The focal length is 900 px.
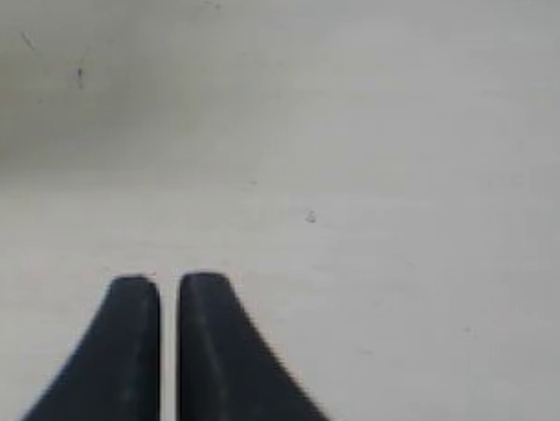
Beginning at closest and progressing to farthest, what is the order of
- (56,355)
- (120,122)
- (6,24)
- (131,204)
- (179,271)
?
(56,355) → (179,271) → (131,204) → (120,122) → (6,24)

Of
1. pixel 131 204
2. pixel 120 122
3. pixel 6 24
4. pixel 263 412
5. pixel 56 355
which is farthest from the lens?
pixel 6 24

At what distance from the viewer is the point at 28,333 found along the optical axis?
364 mm

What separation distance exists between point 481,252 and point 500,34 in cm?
20.5

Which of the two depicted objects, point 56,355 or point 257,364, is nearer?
point 257,364

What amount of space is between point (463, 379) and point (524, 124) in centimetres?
18.0

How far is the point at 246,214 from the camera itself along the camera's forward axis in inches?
16.80

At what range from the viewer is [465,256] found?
41.0 cm

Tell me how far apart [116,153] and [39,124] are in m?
0.05

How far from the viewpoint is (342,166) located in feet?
1.50

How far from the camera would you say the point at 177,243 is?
16.11 inches

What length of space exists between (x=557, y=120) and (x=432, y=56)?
0.283ft

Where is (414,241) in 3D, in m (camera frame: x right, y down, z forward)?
(0.058, 0.013, 0.416)

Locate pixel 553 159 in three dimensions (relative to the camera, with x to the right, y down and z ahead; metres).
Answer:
(0.133, -0.027, 0.468)

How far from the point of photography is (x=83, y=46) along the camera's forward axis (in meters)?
0.55

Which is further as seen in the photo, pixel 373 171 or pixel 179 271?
pixel 373 171

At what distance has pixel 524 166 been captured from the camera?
1.516ft

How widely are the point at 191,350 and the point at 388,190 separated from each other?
0.35 metres

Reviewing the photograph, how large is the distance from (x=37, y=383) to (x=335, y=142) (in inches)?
7.95

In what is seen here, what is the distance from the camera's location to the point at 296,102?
50.4 centimetres

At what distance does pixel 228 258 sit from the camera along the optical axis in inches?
15.87

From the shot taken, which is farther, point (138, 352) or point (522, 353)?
point (522, 353)

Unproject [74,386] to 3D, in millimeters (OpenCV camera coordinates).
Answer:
(-20, 17, 89)
